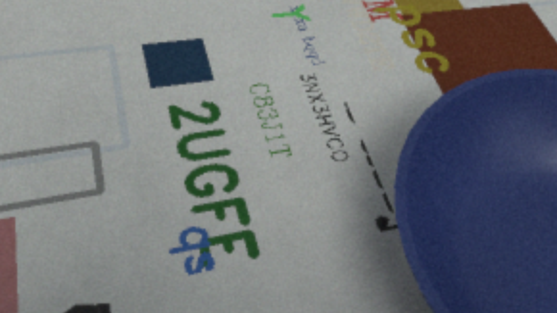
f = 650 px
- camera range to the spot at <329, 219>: 0.198 metres.
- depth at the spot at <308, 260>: 0.189 metres.
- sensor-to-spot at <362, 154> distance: 0.215 metres.
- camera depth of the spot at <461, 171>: 0.198 metres.
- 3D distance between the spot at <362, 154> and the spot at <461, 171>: 0.034 metres.
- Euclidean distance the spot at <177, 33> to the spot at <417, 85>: 0.091 metres.
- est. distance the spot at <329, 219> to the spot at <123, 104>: 0.079 metres.
